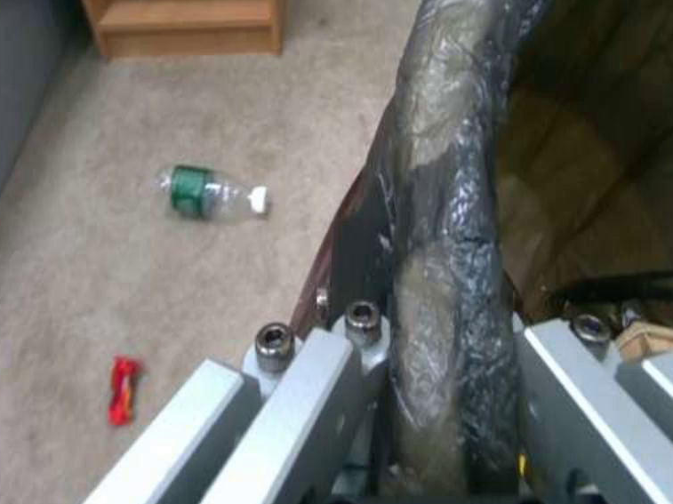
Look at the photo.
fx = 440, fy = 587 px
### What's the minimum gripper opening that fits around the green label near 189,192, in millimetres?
Approximately 53 millimetres

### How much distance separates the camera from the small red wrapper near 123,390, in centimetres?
Approximately 53.1 centimetres

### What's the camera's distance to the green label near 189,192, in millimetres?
Approximately 664 millimetres

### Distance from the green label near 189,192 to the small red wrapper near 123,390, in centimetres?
Approximately 23.1 centimetres

